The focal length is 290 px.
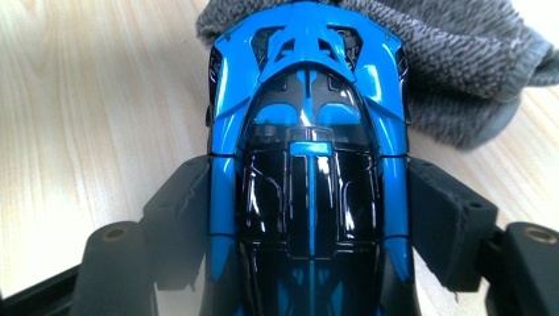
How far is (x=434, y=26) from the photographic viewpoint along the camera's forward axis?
0.391ft

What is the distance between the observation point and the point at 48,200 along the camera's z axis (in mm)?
166

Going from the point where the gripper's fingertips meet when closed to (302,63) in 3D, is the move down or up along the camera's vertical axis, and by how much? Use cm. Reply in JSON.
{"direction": "up", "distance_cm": 3.4}

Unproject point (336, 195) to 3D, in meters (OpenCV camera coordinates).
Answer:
(0.015, 0.010, 0.077)

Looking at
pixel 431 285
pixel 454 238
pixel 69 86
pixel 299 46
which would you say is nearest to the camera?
pixel 454 238

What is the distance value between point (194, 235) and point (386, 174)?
2.11 inches

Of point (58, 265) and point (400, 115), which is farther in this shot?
point (58, 265)

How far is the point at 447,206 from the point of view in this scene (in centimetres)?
6.7

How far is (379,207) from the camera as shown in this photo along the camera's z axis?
0.079 metres

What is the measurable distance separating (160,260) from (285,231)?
3.1 cm

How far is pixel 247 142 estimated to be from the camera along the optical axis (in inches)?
3.19

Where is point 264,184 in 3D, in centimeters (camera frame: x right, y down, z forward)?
(-0.4, 0.7, 7.8)

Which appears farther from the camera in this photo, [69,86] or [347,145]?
[69,86]

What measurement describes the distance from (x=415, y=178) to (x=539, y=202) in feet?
0.425

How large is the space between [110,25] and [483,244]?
266 mm

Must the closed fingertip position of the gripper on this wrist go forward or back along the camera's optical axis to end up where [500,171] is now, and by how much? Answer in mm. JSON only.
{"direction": "forward", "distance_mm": 49}

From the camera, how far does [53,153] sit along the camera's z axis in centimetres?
17.8

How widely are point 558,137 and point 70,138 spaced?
0.977 feet

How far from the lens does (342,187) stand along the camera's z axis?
3.04 inches

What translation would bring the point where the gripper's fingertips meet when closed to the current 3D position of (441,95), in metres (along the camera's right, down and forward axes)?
(0.063, -0.034, 0.014)

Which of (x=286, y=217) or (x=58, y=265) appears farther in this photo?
(x=58, y=265)

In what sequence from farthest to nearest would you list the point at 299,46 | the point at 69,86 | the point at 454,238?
1. the point at 69,86
2. the point at 299,46
3. the point at 454,238

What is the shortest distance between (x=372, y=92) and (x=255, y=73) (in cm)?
3.4

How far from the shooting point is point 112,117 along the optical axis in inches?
7.33

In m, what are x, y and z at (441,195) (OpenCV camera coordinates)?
(0.039, 0.009, 0.069)

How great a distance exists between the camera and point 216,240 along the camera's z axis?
0.079 meters

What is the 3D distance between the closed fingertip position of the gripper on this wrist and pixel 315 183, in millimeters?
37
